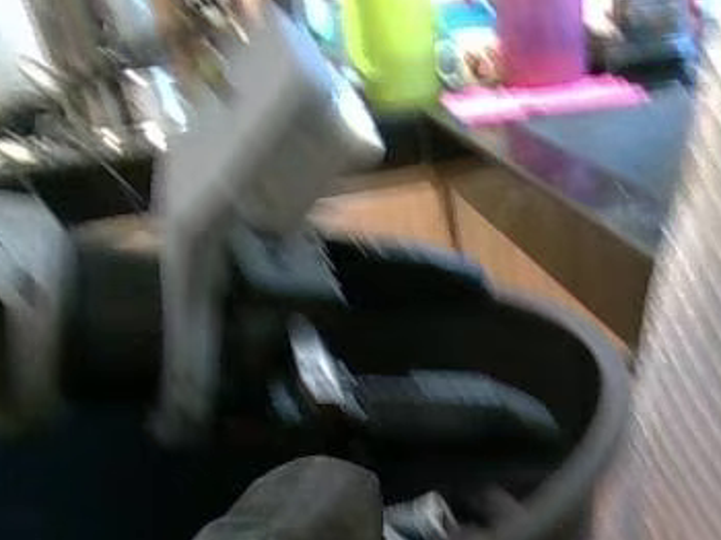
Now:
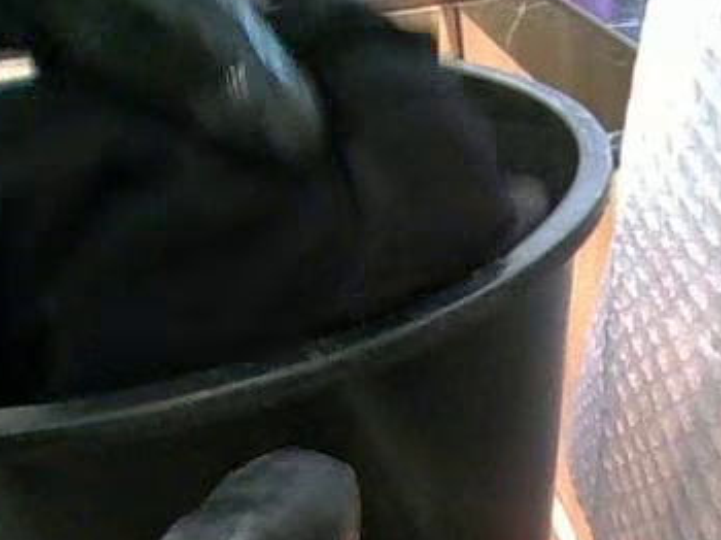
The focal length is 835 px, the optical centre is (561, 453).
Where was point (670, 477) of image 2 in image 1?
out of view
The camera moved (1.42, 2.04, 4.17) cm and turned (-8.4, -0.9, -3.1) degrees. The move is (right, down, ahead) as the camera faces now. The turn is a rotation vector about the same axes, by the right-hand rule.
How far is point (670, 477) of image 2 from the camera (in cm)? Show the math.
In image 1: out of view, so can't triangulate
Estimated depth ≈ 22.4 cm
